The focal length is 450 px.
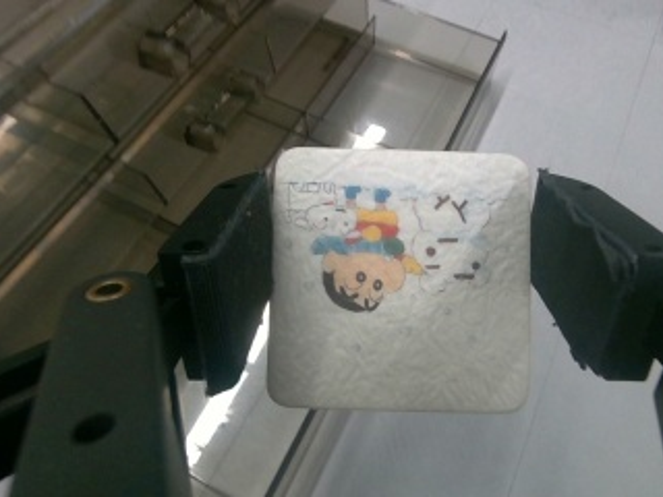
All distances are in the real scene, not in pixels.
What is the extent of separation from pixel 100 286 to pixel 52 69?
0.213ft

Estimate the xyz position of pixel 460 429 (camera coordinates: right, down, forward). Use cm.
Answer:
(4.5, 6.2, 15.1)

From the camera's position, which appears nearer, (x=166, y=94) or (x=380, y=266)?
(x=380, y=266)

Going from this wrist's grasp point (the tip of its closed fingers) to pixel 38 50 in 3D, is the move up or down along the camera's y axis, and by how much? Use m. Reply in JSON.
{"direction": "up", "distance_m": 0.040}

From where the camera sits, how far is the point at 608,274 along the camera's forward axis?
0.071 meters

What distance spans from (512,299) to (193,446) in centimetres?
12.6

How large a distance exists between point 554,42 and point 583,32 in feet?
0.068

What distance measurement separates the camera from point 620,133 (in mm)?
209

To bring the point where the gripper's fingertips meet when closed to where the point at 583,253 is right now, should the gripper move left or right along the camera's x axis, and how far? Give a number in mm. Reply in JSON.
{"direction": "right", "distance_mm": 31}

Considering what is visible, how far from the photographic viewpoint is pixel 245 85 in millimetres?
162

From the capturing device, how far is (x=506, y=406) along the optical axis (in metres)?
0.088

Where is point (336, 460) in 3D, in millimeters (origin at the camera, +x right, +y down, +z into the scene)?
(2, 73, 154)

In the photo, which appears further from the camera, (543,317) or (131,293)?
(543,317)

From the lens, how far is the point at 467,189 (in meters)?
0.089

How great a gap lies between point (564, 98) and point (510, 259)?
0.176m

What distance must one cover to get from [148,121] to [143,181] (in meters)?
0.020

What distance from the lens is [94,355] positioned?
62mm

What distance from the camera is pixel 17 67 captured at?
104 mm

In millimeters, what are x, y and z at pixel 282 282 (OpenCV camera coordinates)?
(-9, 7, 91)

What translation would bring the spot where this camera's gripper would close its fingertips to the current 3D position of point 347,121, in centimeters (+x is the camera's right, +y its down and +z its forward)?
(-0.6, -5.8, 11.6)

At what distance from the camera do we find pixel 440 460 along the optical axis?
0.148 m

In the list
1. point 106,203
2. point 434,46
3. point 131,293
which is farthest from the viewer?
point 434,46

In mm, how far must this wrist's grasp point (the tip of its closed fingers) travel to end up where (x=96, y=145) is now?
84

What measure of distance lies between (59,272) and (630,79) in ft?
0.889

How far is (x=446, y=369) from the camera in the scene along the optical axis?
0.088m

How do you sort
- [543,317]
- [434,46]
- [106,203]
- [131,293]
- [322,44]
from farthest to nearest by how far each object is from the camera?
[434,46], [322,44], [543,317], [106,203], [131,293]
